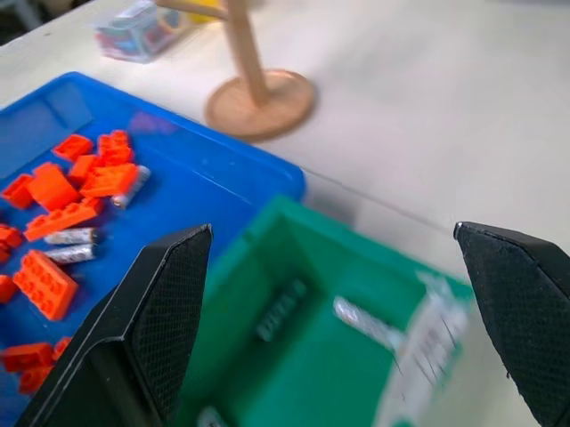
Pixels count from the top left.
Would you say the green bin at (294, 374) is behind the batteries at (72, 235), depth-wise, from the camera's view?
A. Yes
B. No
B

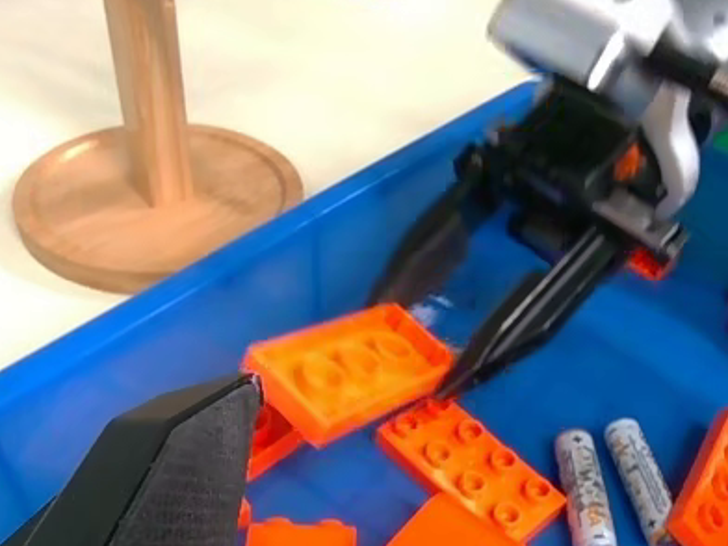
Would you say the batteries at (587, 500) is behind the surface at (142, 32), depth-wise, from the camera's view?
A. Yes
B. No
B

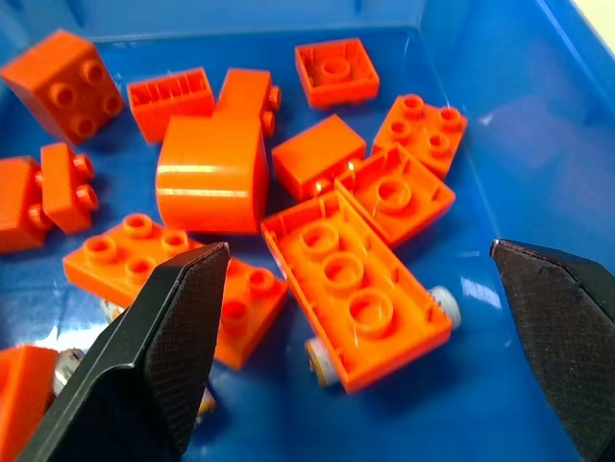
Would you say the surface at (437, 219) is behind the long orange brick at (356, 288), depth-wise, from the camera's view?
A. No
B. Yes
B

